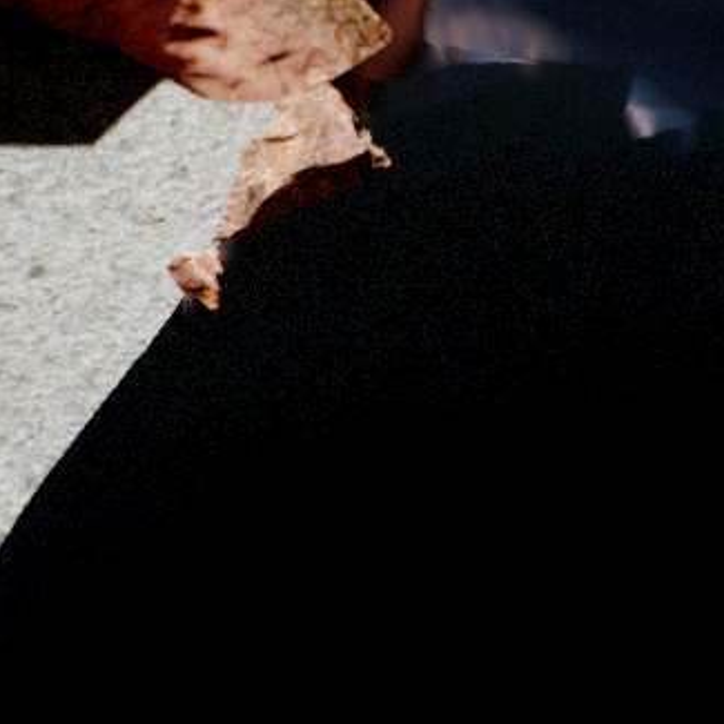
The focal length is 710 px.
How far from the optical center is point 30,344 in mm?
8640

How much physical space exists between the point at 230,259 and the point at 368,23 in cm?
531

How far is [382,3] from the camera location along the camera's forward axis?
1257 centimetres

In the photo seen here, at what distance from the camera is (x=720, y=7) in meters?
11.5

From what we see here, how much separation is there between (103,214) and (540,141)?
6199 millimetres

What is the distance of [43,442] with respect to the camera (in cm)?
818

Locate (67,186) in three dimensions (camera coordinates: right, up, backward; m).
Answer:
(-3.90, 2.39, -9.64)

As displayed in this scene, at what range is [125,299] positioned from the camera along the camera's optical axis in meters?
9.11

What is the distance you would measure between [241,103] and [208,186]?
69.9 inches

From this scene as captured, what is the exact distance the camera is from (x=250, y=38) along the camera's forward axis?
11.2 m

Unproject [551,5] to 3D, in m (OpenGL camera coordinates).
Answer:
(3.36, 6.34, -12.03)

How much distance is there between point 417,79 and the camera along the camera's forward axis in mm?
11253

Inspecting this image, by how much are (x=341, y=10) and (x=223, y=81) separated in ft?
8.24

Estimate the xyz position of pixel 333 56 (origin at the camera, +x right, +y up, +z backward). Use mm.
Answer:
(-462, 5087, -11535)

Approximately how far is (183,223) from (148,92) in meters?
2.47

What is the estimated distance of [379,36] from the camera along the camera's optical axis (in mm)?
11827

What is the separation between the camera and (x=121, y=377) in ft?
28.4
